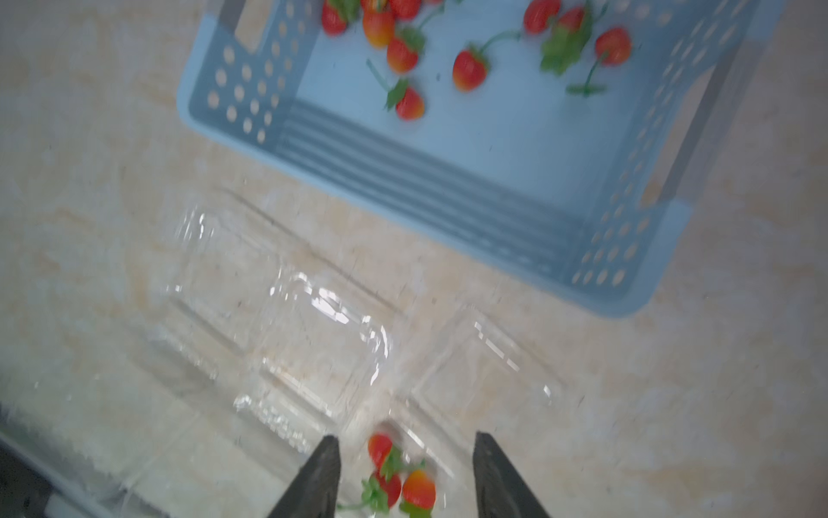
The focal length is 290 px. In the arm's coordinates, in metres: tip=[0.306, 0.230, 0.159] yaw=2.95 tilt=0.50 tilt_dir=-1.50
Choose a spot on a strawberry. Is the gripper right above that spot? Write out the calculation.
Strawberry: at (470, 72)
Where the gripper would land: (435, 338)
Offset right in the image ≈ 0.026 m
Offset up in the image ≈ 0.197 m
Image right, in the arm's axes = (cos(yaw), sin(yaw)) = (cos(2.95), sin(2.95)) = (-0.982, 0.190)
Image up, in the arm's axes = (-sin(yaw), cos(yaw)) = (-0.190, -0.982)
Move = offset right × image right + offset up × image up = 0.026 × (-0.982, 0.190) + 0.197 × (-0.190, -0.982) = (-0.063, -0.189) m
New position = tip + move = (0.306, 0.230) + (-0.063, -0.189) = (0.243, 0.041) m
Distance to move = √((-0.063)² + (-0.189)²) = 0.199 m
Lined up (within 0.02 m)? 0.199 ≥ 0.02, so no
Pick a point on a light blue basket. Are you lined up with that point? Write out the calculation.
Light blue basket: at (519, 171)
Where the gripper would land: (435, 338)
Offset right in the image ≈ 0.064 m
Offset up in the image ≈ 0.125 m
Image right, in the arm's axes = (cos(yaw), sin(yaw)) = (cos(2.95), sin(2.95)) = (-0.982, 0.190)
Image up, in the arm's axes = (-sin(yaw), cos(yaw)) = (-0.190, -0.982)
Move = offset right × image right + offset up × image up = 0.064 × (-0.982, 0.190) + 0.125 × (-0.190, -0.982) = (-0.087, -0.111) m
New position = tip + move = (0.306, 0.230) + (-0.087, -0.111) = (0.219, 0.119) m
Distance to move = √((-0.087)² + (-0.111)²) = 0.141 m
Lined up (within 0.02 m)? 0.141 ≥ 0.02, so no
